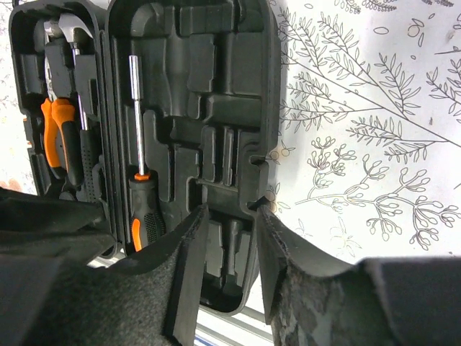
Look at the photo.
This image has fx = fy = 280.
If a detector's box slid from the screwdriver at <148, 225> onto the hammer at <75, 32> by mistake, did it slide left or right? Answer: left
If a reach ended at the screwdriver at <148, 225> instead of the hammer at <75, 32>, which way must the arm go to fix it, left or right? Answer: left
With scissors working down from the picture's top, which of the screwdriver at <148, 225> or the hammer at <75, 32> do they reach first? Answer: the hammer
Trimming the image upward from its lower edge, which of the screwdriver at <148, 225> or the hammer at <75, 32> is the first to be trimmed off? Answer: the screwdriver
